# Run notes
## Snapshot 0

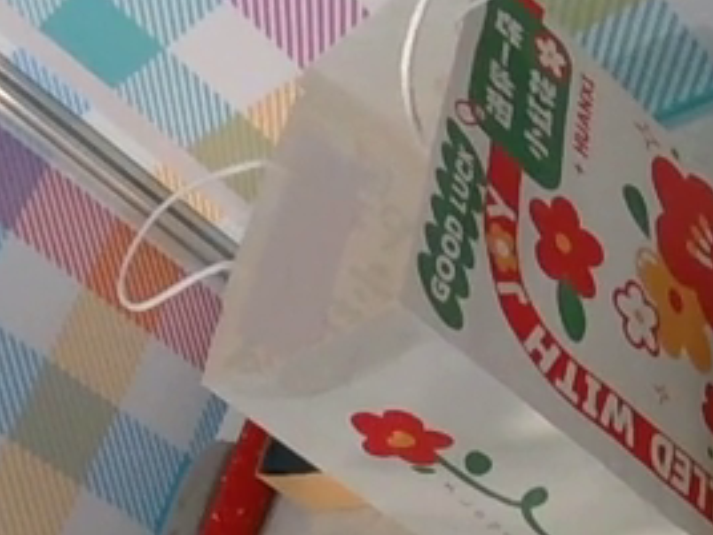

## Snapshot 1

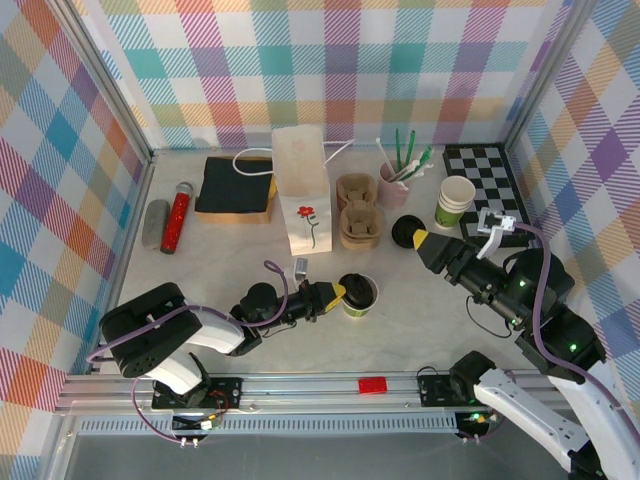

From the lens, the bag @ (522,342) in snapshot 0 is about 389 mm away.
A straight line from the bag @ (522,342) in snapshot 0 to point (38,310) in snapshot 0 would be 665 mm long.
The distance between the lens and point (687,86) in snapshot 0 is 797 mm.
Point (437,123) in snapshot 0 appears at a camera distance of 405 mm.
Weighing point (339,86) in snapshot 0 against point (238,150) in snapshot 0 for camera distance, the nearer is point (339,86) in snapshot 0.
